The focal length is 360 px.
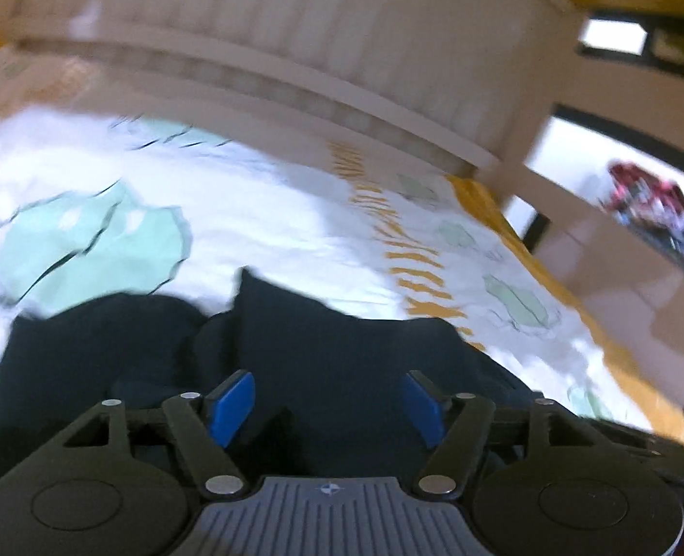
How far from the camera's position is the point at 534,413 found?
0.081m

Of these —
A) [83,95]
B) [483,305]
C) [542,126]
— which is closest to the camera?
[483,305]

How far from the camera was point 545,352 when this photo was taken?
466 mm

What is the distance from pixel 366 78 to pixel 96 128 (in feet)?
2.537

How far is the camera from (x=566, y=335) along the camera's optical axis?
522mm

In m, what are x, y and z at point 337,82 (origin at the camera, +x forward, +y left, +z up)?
(0.946, 0.009, 0.574)

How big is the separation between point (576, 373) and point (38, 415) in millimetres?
606

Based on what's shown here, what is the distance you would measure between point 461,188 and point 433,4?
61.7 cm

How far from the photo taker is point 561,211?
882 mm

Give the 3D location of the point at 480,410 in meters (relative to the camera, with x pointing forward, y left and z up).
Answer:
(0.085, -0.037, -0.034)

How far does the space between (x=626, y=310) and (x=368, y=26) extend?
103.0 centimetres

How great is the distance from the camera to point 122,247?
0.977 ft

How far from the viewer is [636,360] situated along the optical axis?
0.556 m

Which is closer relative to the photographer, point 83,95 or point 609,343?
point 609,343

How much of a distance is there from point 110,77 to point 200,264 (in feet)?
2.798

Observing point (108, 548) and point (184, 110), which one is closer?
point (108, 548)

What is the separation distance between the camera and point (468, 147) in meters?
1.104

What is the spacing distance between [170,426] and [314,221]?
451 mm

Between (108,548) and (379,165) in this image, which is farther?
(379,165)

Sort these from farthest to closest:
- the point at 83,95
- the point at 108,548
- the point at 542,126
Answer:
1. the point at 542,126
2. the point at 83,95
3. the point at 108,548

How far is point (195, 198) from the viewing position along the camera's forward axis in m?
0.429

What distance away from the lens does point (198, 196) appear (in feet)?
1.421

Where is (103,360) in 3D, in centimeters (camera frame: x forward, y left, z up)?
(17.6, 14.2, -4.8)
